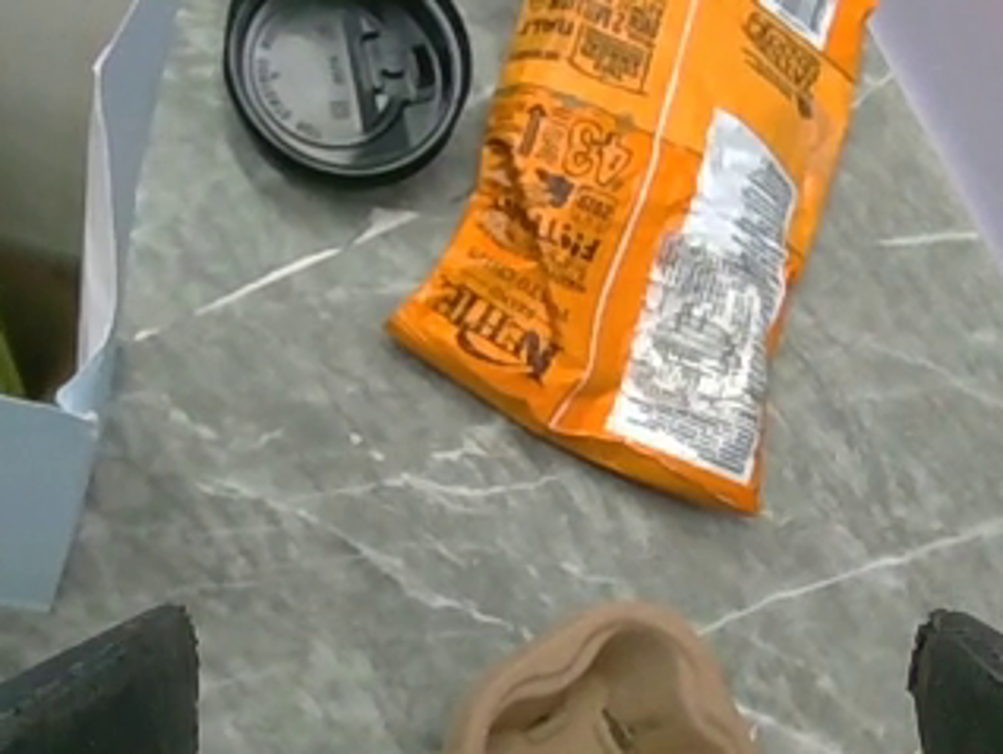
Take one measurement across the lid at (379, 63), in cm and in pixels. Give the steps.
True size ≈ 9.1 cm
Opposite edges: (228, 63), (468, 63)
Apparent size = 468 - 228 = 240 px
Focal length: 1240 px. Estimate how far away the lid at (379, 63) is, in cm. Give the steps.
Distance = focal length * true size / apparent size = 1240 * 9.1 / 240 = 47.0 cm
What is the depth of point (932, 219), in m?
0.624
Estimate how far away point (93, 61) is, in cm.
29.0
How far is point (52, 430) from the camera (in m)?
0.190
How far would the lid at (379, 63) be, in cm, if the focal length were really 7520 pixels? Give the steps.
Distance = focal length * true size / apparent size = 7520 * 9.1 / 240 = 285.1 cm
